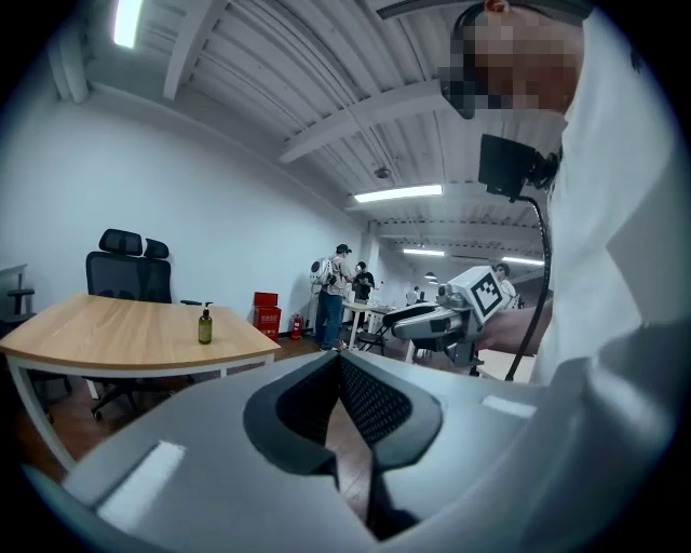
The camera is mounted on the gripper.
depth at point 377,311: 189.9 centimetres
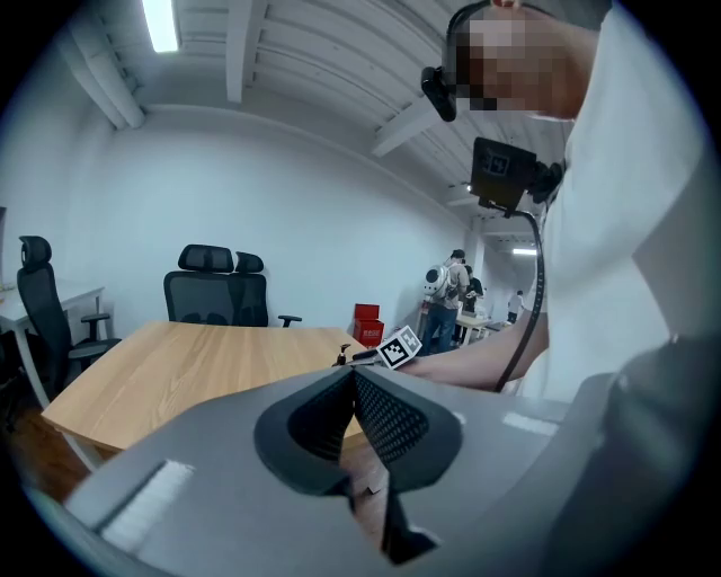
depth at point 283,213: 124.9 centimetres
